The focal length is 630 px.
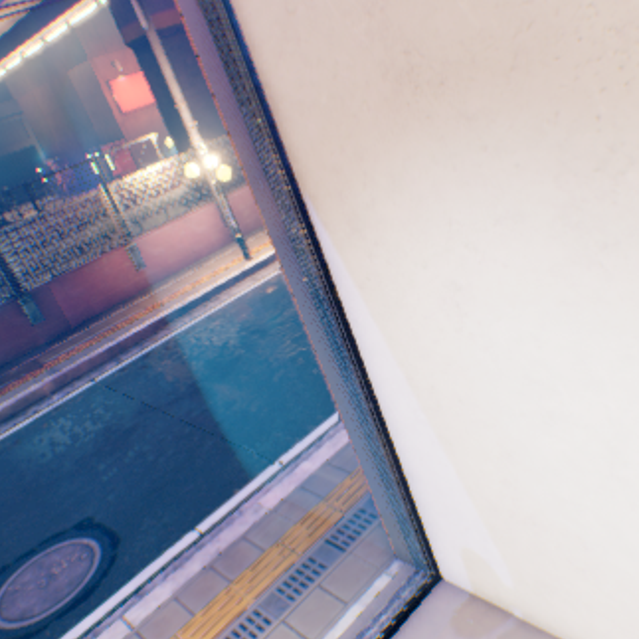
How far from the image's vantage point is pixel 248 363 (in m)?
9.20

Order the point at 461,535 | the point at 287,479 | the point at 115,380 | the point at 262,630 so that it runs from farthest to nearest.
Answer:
1. the point at 115,380
2. the point at 287,479
3. the point at 262,630
4. the point at 461,535

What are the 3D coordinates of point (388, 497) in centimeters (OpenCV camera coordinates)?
(48, 120, 423)

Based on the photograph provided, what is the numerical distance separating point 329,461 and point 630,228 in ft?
14.3

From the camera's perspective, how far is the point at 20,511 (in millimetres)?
7661

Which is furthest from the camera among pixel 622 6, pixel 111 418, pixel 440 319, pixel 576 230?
pixel 111 418

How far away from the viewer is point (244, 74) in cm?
301

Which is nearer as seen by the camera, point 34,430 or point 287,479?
point 287,479

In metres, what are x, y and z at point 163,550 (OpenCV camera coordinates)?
(-1.42, 2.16, 6.02)

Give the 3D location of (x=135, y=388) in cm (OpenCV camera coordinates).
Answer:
(-272, 105, 980)

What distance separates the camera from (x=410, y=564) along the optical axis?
448 cm

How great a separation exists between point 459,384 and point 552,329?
72cm

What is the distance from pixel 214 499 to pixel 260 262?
23.5 ft

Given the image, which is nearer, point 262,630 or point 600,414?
point 600,414

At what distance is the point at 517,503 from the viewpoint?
127 inches

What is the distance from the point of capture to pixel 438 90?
2309mm

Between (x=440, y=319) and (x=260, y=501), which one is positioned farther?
(x=260, y=501)

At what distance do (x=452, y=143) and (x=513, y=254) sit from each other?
488 mm

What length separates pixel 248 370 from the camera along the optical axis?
8.96 metres

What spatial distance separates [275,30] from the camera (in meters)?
2.79

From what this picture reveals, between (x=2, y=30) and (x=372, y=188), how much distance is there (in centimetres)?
2361

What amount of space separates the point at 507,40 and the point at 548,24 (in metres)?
0.16

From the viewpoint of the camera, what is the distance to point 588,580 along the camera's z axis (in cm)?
310
